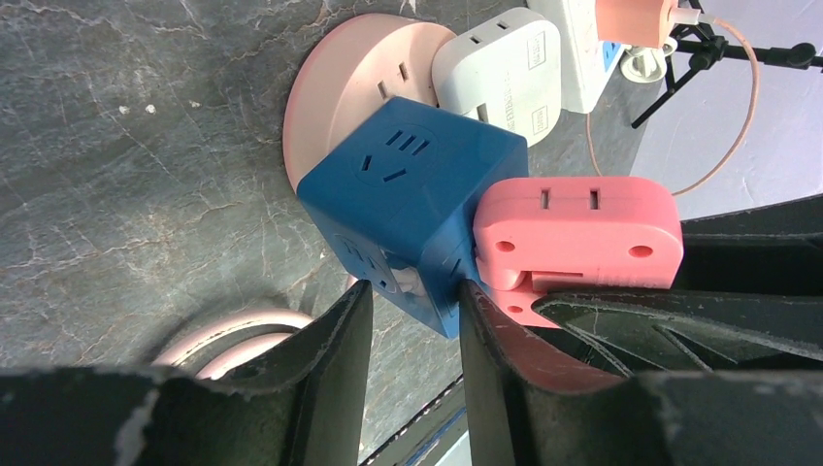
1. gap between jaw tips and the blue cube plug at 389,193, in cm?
3.5 cm
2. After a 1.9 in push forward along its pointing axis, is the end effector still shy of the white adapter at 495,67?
yes
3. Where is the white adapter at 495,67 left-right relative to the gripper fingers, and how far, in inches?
1.4 in right
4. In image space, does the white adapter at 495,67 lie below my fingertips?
no
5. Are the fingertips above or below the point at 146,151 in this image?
below
